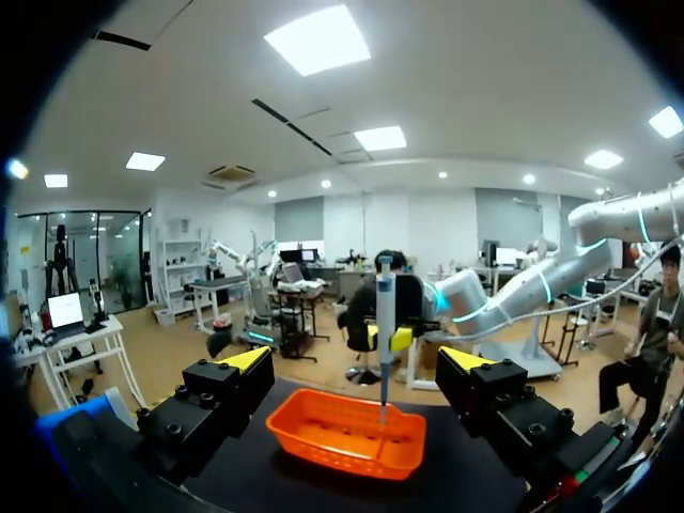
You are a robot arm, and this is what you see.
the point at (x=480, y=266) observed depth = 4.52 meters.
the point at (x=278, y=258)-to-point at (x=503, y=221) depth gap = 1.15 meters.
the point at (x=241, y=191) depth estimate = 4.28 meters.
more remote of the point at (x=355, y=133) and the point at (x=326, y=415) = The point at (x=355, y=133).
